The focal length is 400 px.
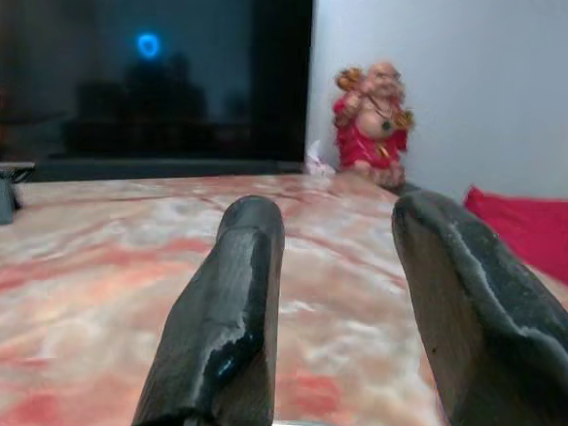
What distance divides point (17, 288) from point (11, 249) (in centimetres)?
11.3

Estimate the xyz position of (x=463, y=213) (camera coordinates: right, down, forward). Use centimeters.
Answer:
(3.7, 0.0, 8.0)

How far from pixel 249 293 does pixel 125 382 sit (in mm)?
264

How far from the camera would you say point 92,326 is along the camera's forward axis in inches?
13.17

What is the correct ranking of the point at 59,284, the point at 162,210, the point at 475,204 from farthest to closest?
the point at 475,204, the point at 162,210, the point at 59,284

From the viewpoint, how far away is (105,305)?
14.36 inches

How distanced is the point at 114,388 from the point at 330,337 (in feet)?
0.566

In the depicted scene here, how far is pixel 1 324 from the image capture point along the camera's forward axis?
1.093 feet

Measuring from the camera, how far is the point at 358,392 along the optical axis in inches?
10.81

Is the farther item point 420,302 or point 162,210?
point 162,210

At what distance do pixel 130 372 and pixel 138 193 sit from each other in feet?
1.622

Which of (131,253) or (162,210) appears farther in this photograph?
(162,210)

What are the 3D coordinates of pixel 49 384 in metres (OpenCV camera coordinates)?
(-0.168, 0.123, 0.271)

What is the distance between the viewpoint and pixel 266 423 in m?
0.071

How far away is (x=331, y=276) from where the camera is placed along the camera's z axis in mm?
435

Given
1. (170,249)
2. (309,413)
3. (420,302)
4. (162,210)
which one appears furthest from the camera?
(162,210)

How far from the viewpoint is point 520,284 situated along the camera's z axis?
2.46 inches

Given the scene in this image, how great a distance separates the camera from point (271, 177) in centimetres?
87.6

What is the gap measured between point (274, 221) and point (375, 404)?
23.1 cm

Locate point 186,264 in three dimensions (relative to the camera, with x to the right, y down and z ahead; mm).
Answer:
(-115, 60, 453)

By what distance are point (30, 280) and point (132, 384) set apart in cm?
21.3

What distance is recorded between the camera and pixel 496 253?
0.067 metres

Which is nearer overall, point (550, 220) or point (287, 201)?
point (287, 201)
